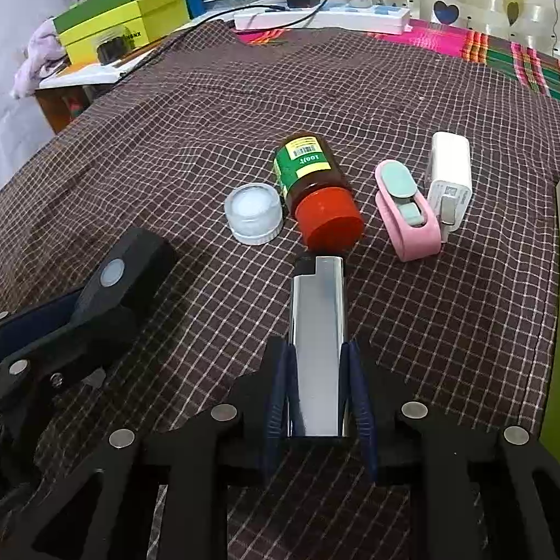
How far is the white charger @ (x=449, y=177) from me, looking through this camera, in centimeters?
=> 13.6 centimeters.
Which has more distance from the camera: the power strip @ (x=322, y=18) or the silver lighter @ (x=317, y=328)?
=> The power strip is the more distant one.
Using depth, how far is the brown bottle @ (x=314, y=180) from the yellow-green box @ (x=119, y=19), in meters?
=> Just about 0.612 meters.
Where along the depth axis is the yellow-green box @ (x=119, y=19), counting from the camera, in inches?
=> Estimated at 16.6 inches.
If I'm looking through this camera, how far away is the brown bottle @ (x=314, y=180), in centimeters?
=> 14.4 centimeters.
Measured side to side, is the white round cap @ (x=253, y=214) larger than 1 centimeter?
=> yes
